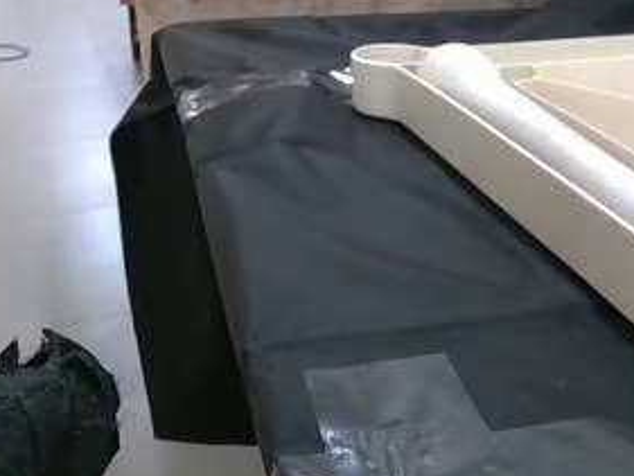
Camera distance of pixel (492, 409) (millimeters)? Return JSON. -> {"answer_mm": 299}
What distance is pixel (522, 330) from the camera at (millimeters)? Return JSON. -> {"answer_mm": 343}
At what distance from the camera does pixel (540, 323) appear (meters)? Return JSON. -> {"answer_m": 0.346}
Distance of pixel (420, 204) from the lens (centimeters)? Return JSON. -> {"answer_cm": 44.7}
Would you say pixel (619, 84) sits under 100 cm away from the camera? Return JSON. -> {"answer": true}
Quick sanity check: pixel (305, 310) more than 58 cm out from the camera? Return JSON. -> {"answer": false}
